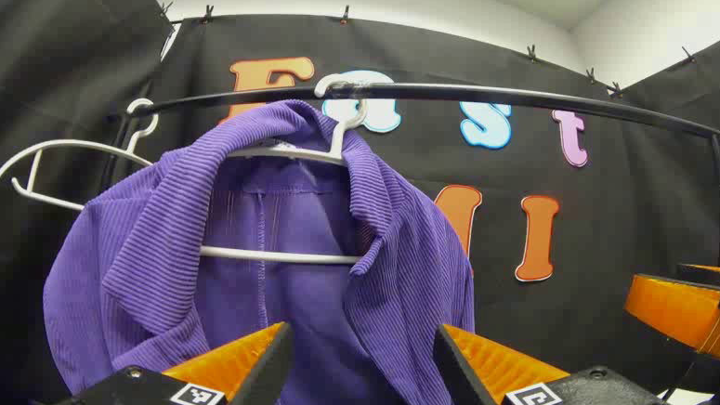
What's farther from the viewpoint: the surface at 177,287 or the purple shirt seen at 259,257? The purple shirt seen at 259,257.
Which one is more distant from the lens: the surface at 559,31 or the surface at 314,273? The surface at 559,31.
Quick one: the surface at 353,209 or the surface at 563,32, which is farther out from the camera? The surface at 563,32.
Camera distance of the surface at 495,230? Around 30.7 inches.
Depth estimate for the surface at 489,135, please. Around 32.6 inches.
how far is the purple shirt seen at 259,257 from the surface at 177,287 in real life Around 3.3 inches.
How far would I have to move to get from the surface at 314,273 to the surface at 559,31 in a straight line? Around 105.5 inches.
